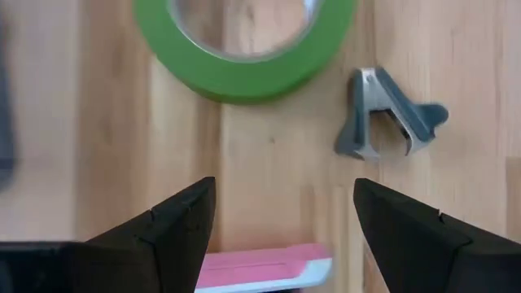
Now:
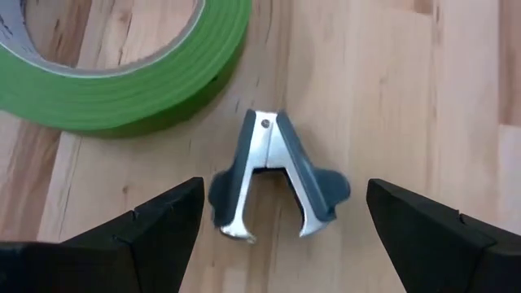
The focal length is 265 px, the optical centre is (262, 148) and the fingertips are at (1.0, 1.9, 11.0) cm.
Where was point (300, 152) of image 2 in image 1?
[400, 95]
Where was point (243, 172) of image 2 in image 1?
[363, 113]
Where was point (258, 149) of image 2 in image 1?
[369, 97]
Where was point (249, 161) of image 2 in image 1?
[365, 106]
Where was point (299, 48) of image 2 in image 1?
[381, 17]
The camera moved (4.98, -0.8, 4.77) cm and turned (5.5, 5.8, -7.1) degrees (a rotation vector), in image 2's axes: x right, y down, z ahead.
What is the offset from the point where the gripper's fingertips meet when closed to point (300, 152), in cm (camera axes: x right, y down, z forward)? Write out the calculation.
In image 1: (400, 95)
Lens distortion: small
Without the rotation = (400, 95) rotated by (-5.5, -5.8, 7.1) degrees = (370, 138)
Disparity in x = 370 - 300 = 70 px
Pixels from centre = 370 - 262 = 108 px
Depth = (focal length * move right - pixels from centre * move ahead) / disparity = (265 * 4.98 - 108 * 4.77) / 70 = (1319.7 - 515.16) / 70 = 804.54 / 70 = 11.5 cm
Right of the camera = (x - centre x) * depth / focal length = (300 - 262) * 11.5 / 265 = 1.6 cm
Down from the camera = (y - centre y) * depth / focal length = (152 - 148) * 11.5 / 265 = 0.2 cm
Offset = (right, down, depth) - fingertips = (1.6, 0.2, 11.5) - (1.0, 1.9, 11.0) = (0.6, -1.7, 0.5) cm
Between the fingers? maybe
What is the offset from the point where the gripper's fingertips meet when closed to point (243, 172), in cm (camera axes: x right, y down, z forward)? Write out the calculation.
In image 1: (363, 113)
Lens distortion: small
Without the rotation = (363, 113) rotated by (-5.5, -5.8, 7.1) degrees = (335, 150)
Disparity in x = 335 - 243 = 92 px
Pixels from centre = 335 - 262 = 73 px
Depth = (focal length * move right - pixels from centre * move ahead) / disparity = (265 * 4.98 - 73 * 4.77) / 92 = (1319.7 - 348.21) / 92 = 971.49 / 92 = 10.6 cm
Right of the camera = (x - centre x) * depth / focal length = (243 - 262) * 10.6 / 265 = -0.8 cm
Down from the camera = (y - centre y) * depth / focal length = (172 - 148) * 10.6 / 265 = 1.0 cm
Offset = (right, down, depth) - fingertips = (-0.8, 1.0, 10.6) - (1.0, 1.9, 11.0) = (-1.8, -0.9, -0.4) cm
Between the fingers? maybe
